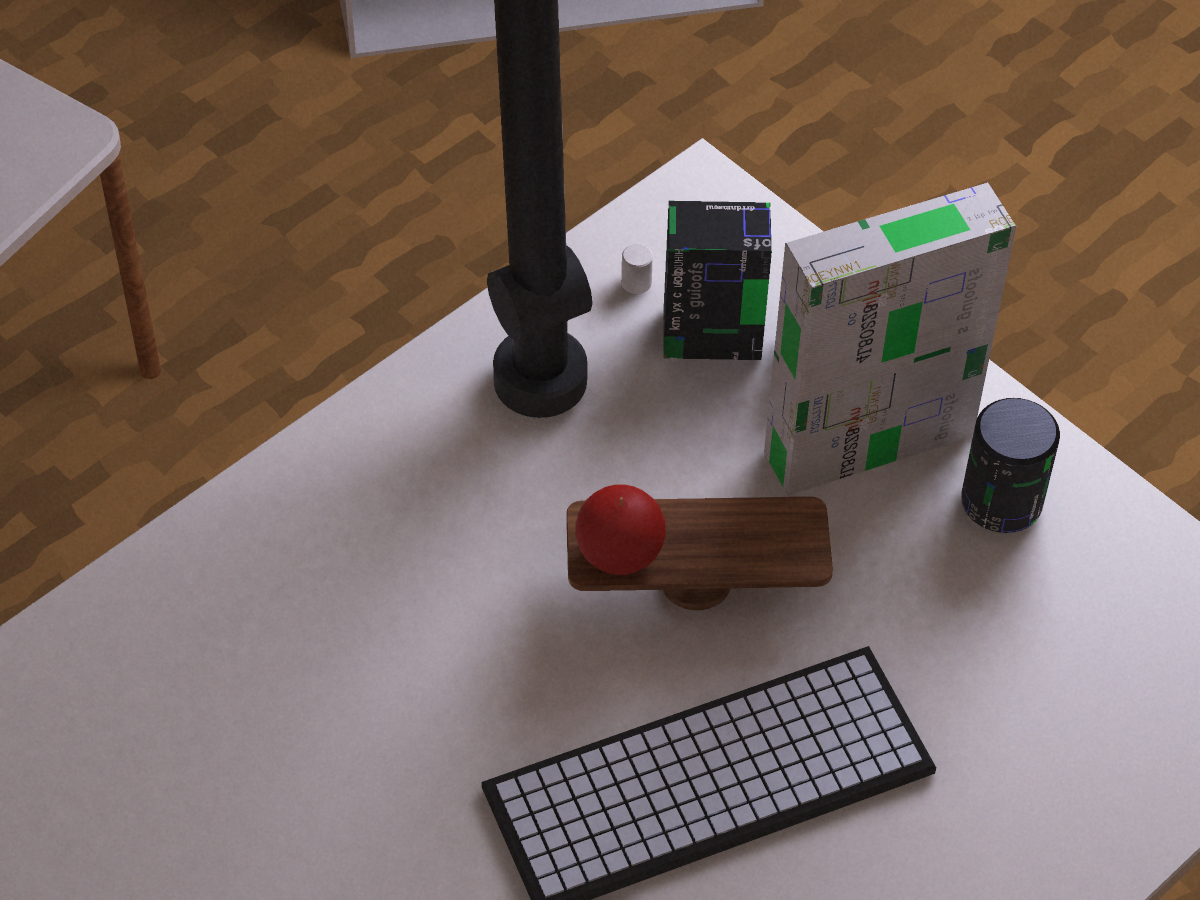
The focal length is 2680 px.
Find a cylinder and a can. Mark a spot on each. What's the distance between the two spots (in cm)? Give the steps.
Cylinder: pixel (636, 268), depth ≈ 253.6 cm
Can: pixel (1010, 464), depth ≈ 232.1 cm
Offset across the image ≈ 37.0 cm
Depth offset = 253.6 − 232.1 = 21.5 cm
Total distance = √(offset across the image² + depth offset²) = √(37.0² + 21.5²) = 42.8 cm
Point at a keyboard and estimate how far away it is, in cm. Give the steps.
Pixel: (706, 779)
Edges: (509, 850), (904, 711)
Apparent span = √((904 − 509)² + (850 − 711)²) = 419 px
Actual span ≈ 35.8 cm
Distance from the camera = focal length × actual span ÷ apparent span = 2680 × 35.8 ÷ 419 = 229.0 cm
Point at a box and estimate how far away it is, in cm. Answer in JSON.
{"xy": [885, 336], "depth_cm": 228.9}
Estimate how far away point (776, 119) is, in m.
3.91
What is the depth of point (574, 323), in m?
2.54
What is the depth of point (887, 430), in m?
2.41
